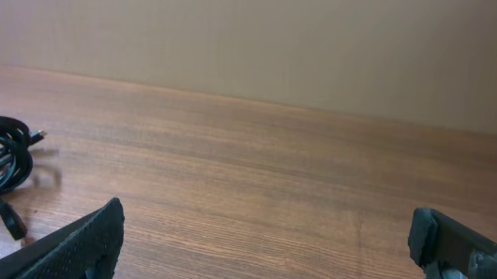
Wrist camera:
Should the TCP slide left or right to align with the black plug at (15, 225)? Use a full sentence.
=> In this image, the black plug at (15, 225) sits on the gripper's left.
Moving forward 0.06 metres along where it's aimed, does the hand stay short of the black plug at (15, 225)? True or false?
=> True.
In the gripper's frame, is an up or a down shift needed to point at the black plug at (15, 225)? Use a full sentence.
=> To aim directly at the black plug at (15, 225), the end effector must shift, in its own frame, down.
